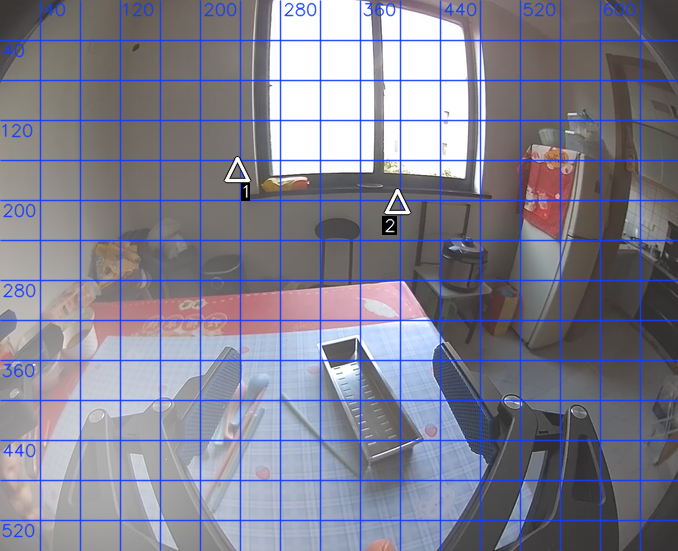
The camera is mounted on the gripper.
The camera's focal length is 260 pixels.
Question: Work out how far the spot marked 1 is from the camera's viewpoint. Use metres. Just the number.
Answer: 1.24

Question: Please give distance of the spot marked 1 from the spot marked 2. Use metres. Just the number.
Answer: 0.91

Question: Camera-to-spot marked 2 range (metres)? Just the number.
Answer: 1.44

